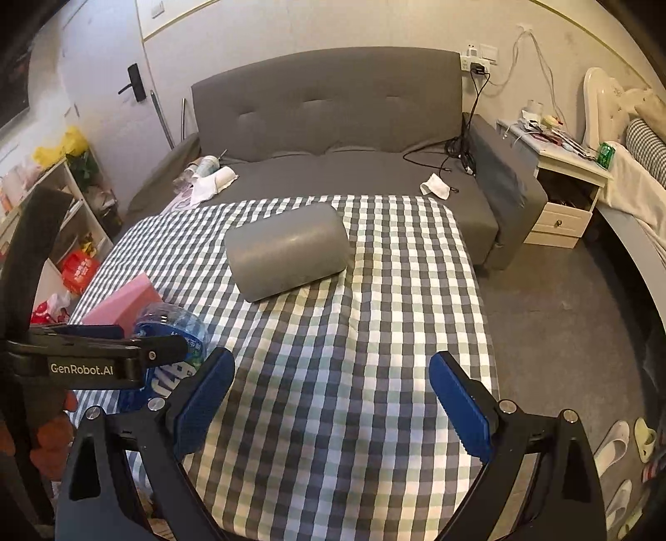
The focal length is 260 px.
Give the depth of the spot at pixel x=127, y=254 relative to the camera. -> 34.2 cm.
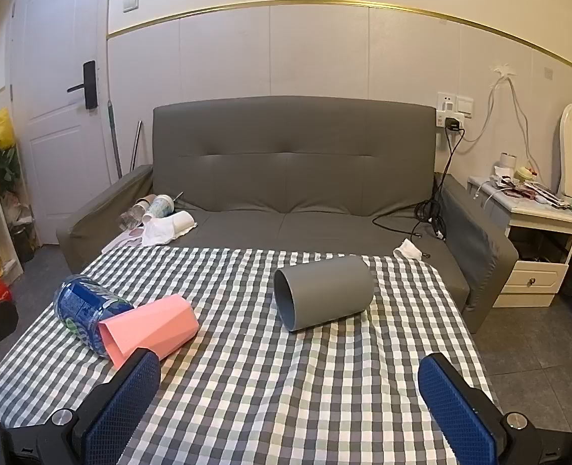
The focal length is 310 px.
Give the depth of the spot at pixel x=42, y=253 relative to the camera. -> 159.4 cm.
